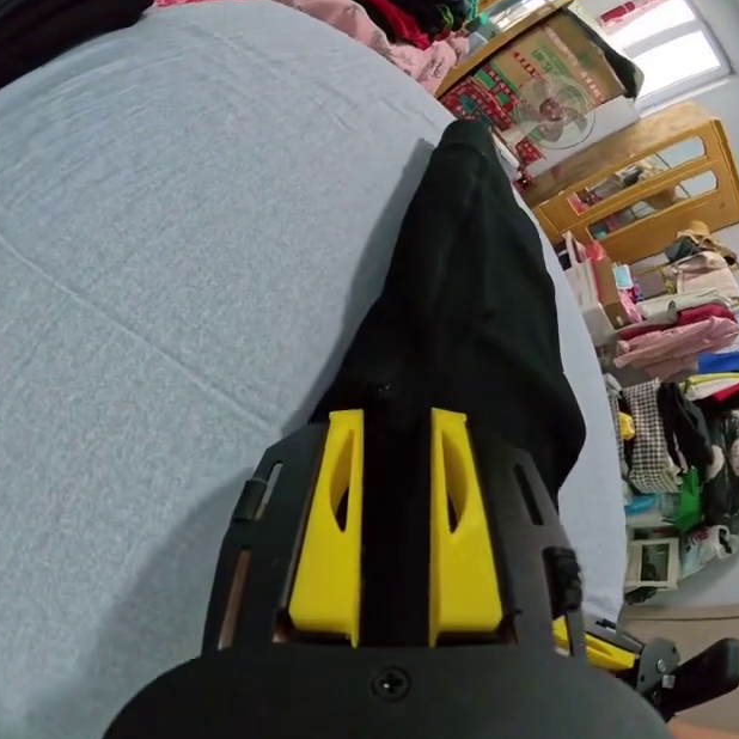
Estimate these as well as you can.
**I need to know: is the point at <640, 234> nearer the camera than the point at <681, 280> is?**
no

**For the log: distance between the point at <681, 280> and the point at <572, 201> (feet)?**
Best guess: 3.9ft.

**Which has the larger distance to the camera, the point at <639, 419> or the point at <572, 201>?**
The more distant is the point at <572, 201>.

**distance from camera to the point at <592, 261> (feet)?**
It's roughly 7.1ft from the lens.

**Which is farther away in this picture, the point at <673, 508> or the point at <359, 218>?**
My answer is the point at <673, 508>.

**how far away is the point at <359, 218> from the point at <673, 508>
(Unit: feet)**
roughly 6.4ft

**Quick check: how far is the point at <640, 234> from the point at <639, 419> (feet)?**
Just about 7.3ft.

